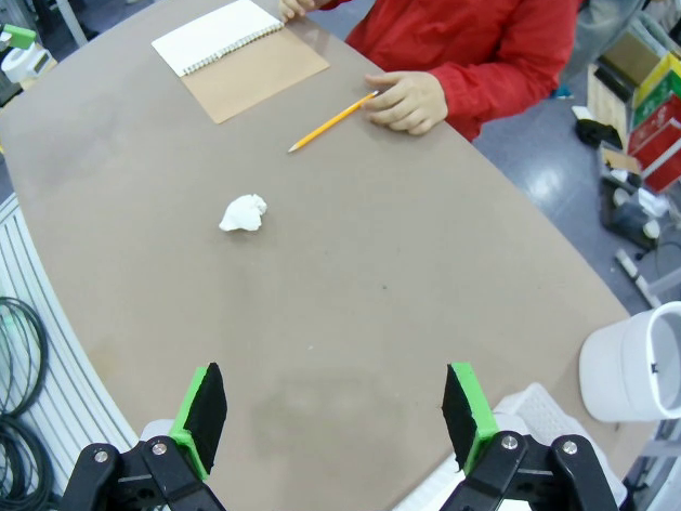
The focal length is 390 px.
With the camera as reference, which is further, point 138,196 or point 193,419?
point 138,196

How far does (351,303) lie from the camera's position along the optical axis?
457 mm

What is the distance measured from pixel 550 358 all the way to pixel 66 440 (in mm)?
750

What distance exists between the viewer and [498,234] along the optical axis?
1.647 ft

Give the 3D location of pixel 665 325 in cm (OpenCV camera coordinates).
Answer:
(40.8, 8.5, 36.5)

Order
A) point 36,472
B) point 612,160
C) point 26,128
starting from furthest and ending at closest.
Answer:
point 612,160 > point 26,128 > point 36,472

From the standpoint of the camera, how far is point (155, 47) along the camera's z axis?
59.9 centimetres

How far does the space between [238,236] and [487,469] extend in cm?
43.7

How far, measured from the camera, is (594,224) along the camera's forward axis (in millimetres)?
1586

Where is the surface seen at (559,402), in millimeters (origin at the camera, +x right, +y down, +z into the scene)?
(281, 187, 424)

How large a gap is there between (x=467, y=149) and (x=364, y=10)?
1.896 meters

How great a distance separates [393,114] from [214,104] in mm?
270

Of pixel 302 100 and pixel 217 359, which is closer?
pixel 217 359

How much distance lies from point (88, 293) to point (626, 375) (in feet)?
2.169

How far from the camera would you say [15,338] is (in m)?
0.536

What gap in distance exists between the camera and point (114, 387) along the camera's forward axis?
0.401m

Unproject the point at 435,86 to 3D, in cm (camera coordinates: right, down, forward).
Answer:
(14.1, -25.2, 53.4)

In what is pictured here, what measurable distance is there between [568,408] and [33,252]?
930 mm

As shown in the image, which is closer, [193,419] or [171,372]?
[193,419]

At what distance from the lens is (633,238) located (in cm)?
155.2

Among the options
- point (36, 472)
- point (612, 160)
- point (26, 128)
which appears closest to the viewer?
point (36, 472)

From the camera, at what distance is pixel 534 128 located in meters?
1.747

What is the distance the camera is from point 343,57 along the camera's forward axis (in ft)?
1.972
